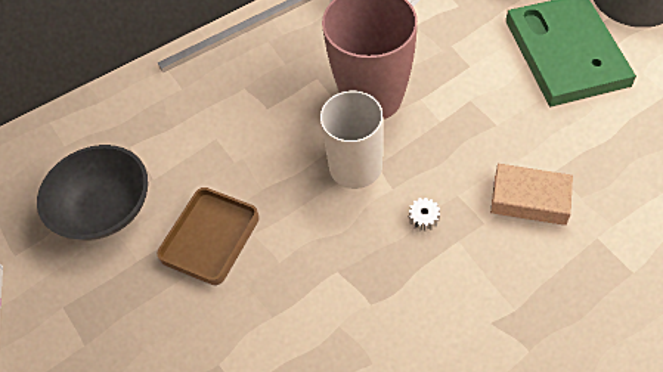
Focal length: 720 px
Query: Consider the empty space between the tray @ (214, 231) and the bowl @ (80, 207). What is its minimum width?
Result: approx. 1.0 inches
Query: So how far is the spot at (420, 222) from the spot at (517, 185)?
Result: approx. 3.1 inches
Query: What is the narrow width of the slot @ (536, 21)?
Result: approx. 0.7 inches
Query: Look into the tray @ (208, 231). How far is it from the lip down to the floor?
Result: approx. 0.3 inches
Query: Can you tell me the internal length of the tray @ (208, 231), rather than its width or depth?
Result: approx. 2.4 inches
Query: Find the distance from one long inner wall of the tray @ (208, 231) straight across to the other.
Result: approx. 1.9 inches
